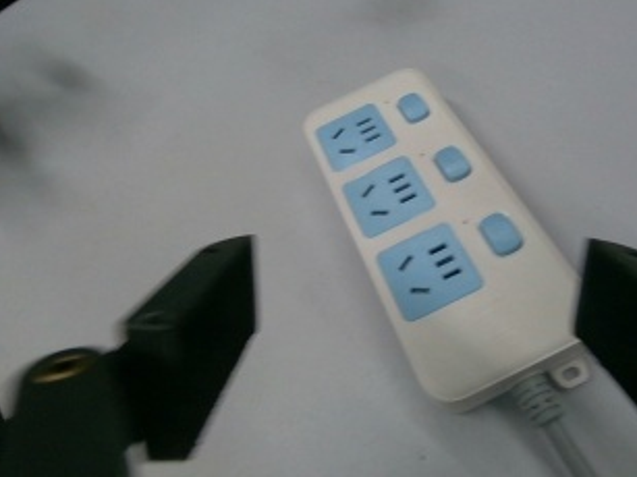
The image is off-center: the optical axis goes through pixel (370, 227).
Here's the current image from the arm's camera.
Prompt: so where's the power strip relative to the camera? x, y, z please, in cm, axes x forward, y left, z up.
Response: (17.6, -4.0, -1.9)

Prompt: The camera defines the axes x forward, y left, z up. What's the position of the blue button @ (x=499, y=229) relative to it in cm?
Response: (18.2, -5.2, -0.1)

